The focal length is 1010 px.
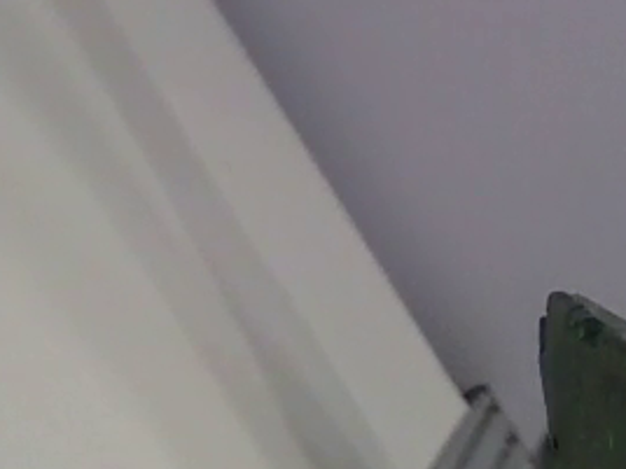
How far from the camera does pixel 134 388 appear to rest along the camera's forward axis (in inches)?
17.85

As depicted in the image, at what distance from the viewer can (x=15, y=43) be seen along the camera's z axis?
526mm

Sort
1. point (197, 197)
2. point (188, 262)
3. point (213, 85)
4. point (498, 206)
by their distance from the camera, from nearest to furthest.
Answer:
point (188, 262), point (197, 197), point (213, 85), point (498, 206)

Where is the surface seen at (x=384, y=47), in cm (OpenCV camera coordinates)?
(5.9, -15.9, 85.2)

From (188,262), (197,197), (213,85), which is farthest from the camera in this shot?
(213,85)

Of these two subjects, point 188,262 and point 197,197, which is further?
point 197,197

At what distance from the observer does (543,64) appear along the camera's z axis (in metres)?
0.817

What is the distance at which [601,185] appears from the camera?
2.683ft

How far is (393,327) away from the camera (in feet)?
2.539

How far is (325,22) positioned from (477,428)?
36.1 centimetres

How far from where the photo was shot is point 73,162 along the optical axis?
512mm

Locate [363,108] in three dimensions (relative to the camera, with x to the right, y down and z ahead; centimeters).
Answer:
(4.2, -10.9, 86.5)

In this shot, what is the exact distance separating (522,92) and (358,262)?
197 millimetres

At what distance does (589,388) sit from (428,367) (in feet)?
2.194

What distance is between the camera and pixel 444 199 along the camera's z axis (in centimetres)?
85.6

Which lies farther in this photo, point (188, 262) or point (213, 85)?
point (213, 85)

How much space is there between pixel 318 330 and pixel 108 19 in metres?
0.244

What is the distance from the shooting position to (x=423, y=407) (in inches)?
29.23

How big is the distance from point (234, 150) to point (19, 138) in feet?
0.783

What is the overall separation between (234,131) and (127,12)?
11.5 centimetres

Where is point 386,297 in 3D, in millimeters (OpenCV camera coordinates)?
(57, 49, 799)

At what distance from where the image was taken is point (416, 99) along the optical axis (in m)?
0.851

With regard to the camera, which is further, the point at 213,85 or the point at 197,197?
the point at 213,85
